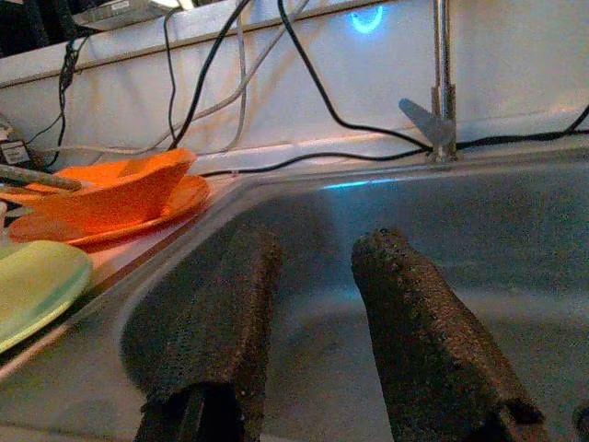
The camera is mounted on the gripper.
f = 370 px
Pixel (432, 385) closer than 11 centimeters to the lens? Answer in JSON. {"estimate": true}
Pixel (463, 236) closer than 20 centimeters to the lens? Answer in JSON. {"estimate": false}
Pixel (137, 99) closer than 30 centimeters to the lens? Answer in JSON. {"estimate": false}
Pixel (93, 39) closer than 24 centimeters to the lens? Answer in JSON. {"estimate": false}
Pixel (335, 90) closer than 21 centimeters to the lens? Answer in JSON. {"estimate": false}
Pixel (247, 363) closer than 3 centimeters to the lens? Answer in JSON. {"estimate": false}
